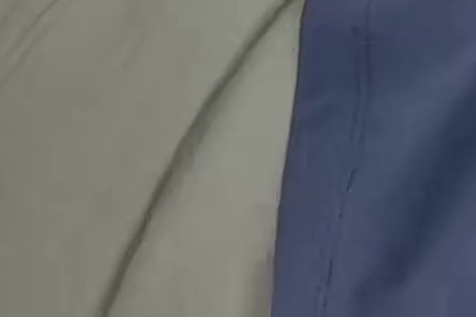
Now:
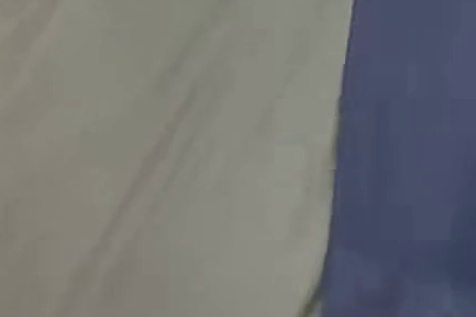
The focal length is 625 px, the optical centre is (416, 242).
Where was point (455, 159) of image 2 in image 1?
out of view
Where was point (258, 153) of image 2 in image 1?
out of view
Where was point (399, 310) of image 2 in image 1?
[371, 36]
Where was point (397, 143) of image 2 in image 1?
out of view
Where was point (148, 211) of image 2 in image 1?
out of view
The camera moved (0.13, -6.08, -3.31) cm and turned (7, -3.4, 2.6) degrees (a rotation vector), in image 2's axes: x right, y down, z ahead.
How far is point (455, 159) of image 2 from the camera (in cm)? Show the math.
Same point in image 1: out of view, so can't triangulate
Estimated depth ≈ 24.7 cm
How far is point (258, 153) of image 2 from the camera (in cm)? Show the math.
Same point in image 1: out of view, so can't triangulate
Estimated depth ≈ 24.9 cm
